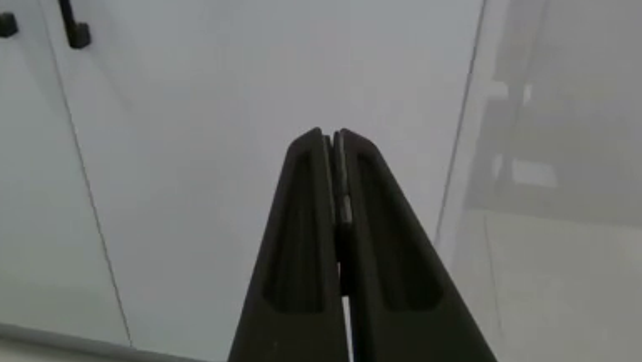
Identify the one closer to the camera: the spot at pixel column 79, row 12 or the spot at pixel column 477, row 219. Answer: The spot at pixel column 79, row 12
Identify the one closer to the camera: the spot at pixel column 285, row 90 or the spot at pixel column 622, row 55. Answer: The spot at pixel column 285, row 90
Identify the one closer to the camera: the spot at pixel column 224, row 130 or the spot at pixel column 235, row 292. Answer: The spot at pixel column 224, row 130
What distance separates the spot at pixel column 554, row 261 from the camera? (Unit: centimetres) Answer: 105.3 cm
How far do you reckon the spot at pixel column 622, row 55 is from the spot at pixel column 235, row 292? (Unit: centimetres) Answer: 85.0 cm
